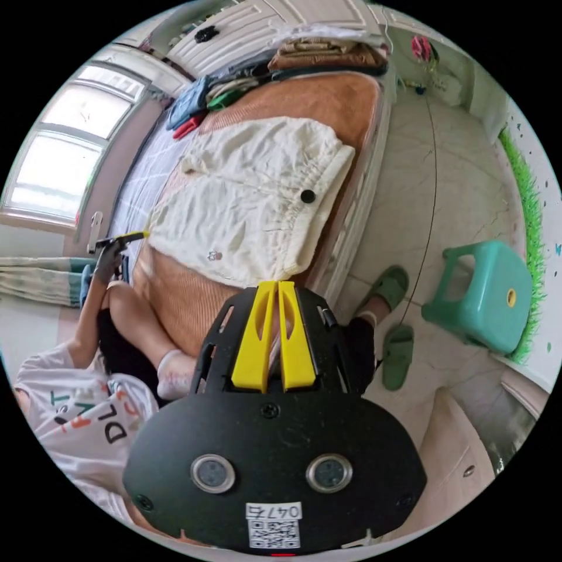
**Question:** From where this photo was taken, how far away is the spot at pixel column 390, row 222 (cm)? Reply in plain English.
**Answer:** The camera is separated from the spot at pixel column 390, row 222 by 58.5 cm.

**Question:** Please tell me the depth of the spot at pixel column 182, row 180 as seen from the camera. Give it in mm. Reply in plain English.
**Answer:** Seen from the camera, the spot at pixel column 182, row 180 lies at a depth of 401 mm.

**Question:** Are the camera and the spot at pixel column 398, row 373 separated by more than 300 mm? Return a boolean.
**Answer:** True

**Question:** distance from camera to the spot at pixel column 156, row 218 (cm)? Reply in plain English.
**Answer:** The depth of the spot at pixel column 156, row 218 is 44.0 cm.

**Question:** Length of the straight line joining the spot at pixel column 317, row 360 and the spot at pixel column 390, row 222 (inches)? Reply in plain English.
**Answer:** The straight-line distance between the spot at pixel column 317, row 360 and the spot at pixel column 390, row 222 is 29.3 in.

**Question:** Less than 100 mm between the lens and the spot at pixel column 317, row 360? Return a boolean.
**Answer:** True

